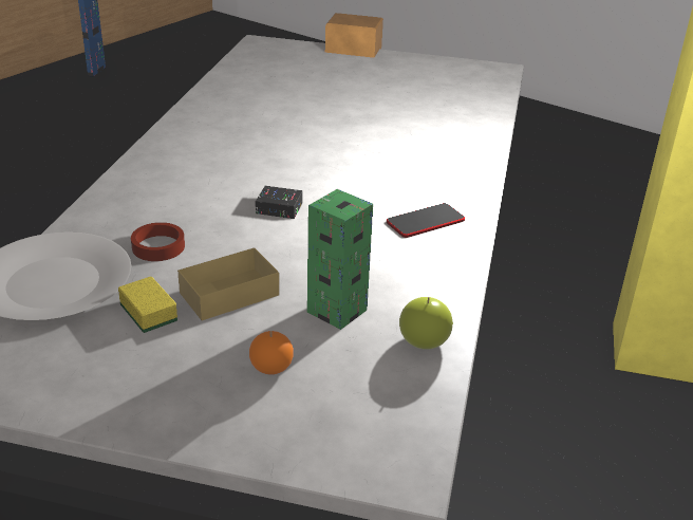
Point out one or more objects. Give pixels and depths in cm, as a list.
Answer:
- box (338, 257): 130.2 cm
- phone (425, 220): 165.0 cm
- sponge (148, 303): 135.1 cm

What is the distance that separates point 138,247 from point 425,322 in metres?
0.539

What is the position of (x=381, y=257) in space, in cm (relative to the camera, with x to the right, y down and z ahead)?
(6.3, -0.5, 155.2)

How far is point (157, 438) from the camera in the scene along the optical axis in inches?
45.67

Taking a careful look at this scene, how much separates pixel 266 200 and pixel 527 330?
4.505 ft

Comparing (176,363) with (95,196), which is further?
(95,196)

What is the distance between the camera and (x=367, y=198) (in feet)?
5.682

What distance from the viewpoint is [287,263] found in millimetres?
1524

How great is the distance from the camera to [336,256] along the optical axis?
1304mm

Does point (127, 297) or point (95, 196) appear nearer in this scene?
point (127, 297)

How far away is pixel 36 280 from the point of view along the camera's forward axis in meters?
1.447

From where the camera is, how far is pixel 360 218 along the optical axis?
1293 millimetres

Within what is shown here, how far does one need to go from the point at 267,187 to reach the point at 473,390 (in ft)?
3.624

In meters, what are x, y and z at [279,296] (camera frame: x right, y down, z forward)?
(-0.112, 0.061, 1.441)

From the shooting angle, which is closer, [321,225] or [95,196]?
[321,225]

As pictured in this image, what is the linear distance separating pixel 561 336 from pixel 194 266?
162.9cm

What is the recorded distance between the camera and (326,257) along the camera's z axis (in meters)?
1.319

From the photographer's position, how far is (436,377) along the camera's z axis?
1283 millimetres
